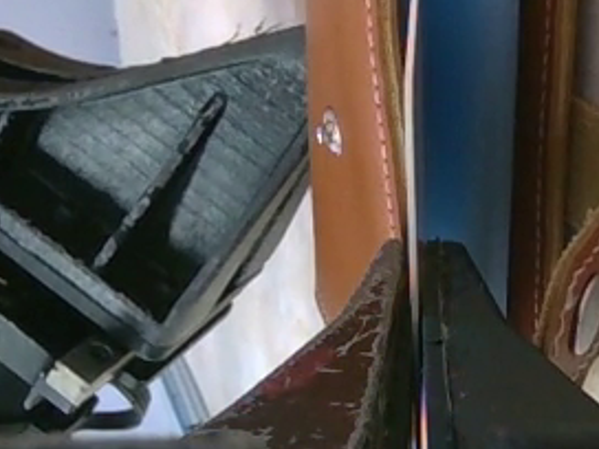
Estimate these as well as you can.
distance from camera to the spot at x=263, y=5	12.5 inches
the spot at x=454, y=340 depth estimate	4.0 inches
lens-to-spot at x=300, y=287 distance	13.6 inches
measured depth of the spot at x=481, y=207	5.7 inches
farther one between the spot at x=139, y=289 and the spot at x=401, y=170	the spot at x=139, y=289
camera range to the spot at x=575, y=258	4.7 inches
